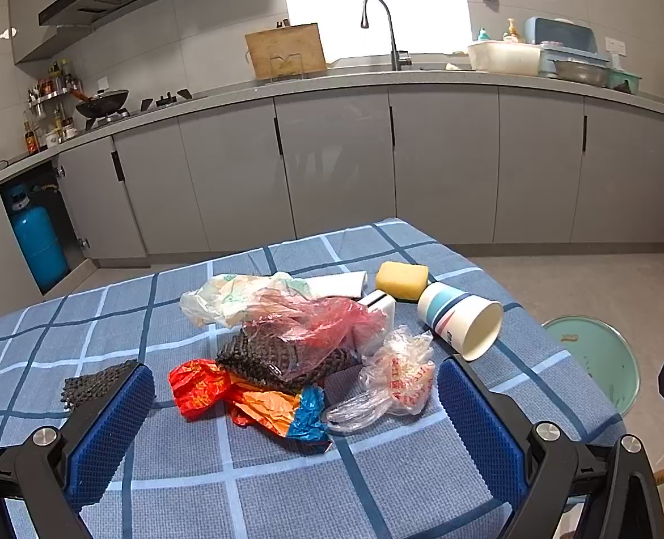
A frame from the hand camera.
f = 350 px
If I'm looking through this camera, how far away is pixel 466,29? Roughly is fine. Say it as you would aloud. one hundred thirty-eight centimetres
Does the camera see pixel 427,164 from a shorter distance than the pink plastic bag at 314,317? no
For this image, is the camera closer to the yellow sponge at 402,280 or not, when compared with pixel 553,73? yes
Which object lies further away from the lens, the blue checked tablecloth at 274,504 or the tipped paper cup at 461,317? the tipped paper cup
In the actual world, the tipped paper cup at 461,317 is how far from the yellow sponge at 402,280? Roughly is fine. Say it as you would aloud. thirteen centimetres
pixel 398,471 or pixel 235,20 nearer to camera pixel 398,471
Please report the distance between the lens and pixel 244,377. Roughly is fine. Say it as you would aloud. twenty-nine centimetres
